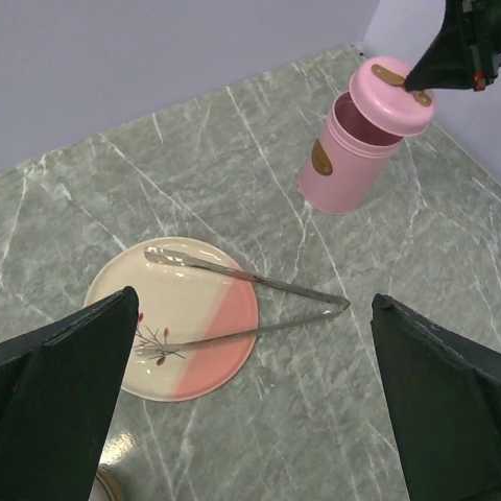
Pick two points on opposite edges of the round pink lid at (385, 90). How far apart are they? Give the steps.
Real size ≈ 10.4 cm
Edge pixels: (361, 66), (424, 129)
Apparent size = √((424 - 361)² + (129 - 66)²) = 89 px
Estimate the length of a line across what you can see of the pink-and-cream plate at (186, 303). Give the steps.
Real size ≈ 21.0 cm
Edge pixels: (145, 241), (210, 391)
Apparent size = √((210 - 145)² + (391 - 241)²) = 163 px
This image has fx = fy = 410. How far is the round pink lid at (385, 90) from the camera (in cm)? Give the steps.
Distance = focal length · real size / apparent size = 410 · 10.4 / 89 = 47.9 cm
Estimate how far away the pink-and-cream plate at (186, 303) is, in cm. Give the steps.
Distance = focal length · real size / apparent size = 410 · 21.0 / 163 = 52.8 cm
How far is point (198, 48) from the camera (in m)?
0.62
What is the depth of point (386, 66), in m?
0.49
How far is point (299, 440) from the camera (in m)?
0.48
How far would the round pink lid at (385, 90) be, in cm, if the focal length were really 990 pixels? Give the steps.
Distance = focal length · real size / apparent size = 990 · 10.4 / 89 = 115.7 cm
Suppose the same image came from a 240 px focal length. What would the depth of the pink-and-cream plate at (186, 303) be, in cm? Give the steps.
Distance = focal length · real size / apparent size = 240 · 21.0 / 163 = 30.9 cm
